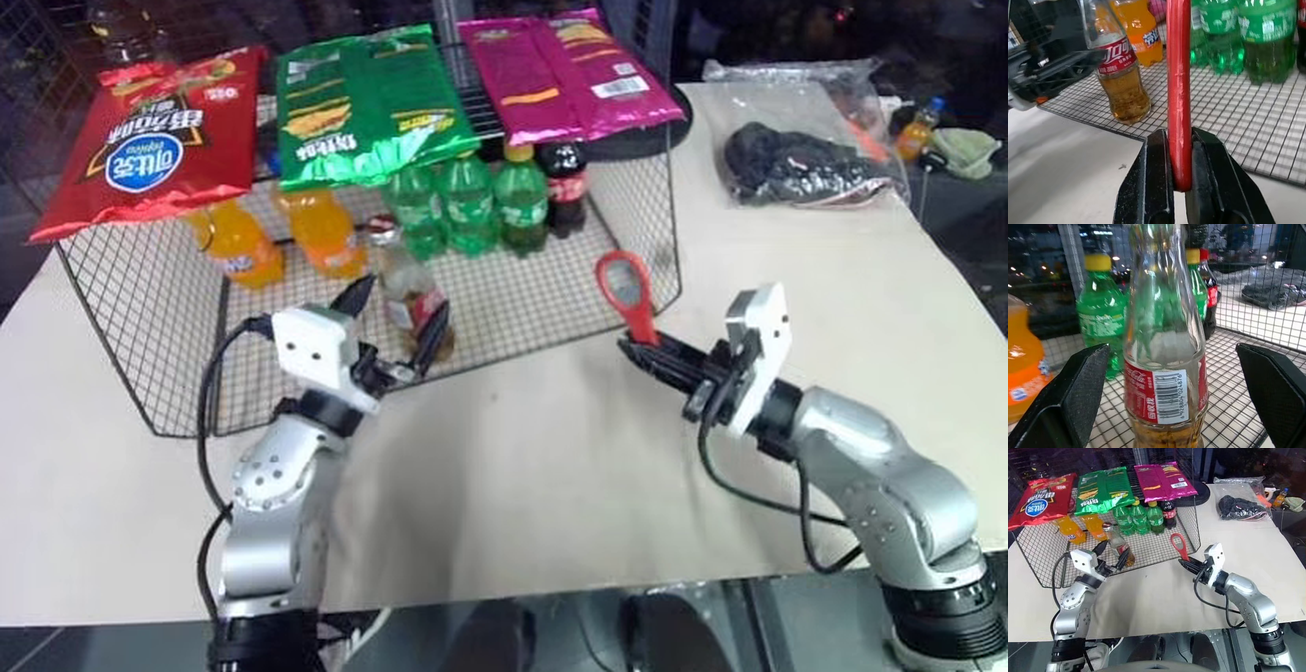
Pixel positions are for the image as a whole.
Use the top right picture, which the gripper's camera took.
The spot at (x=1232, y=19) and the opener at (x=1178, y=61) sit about 25.5 cm from each other.
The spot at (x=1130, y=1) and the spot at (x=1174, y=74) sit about 35.4 cm from each other.
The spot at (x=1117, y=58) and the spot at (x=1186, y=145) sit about 20.9 cm from each other.
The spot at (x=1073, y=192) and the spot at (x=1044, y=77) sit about 12.6 cm from each other.
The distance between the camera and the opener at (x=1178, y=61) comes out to 7.7 cm.
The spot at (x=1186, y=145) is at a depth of 7.5 cm.
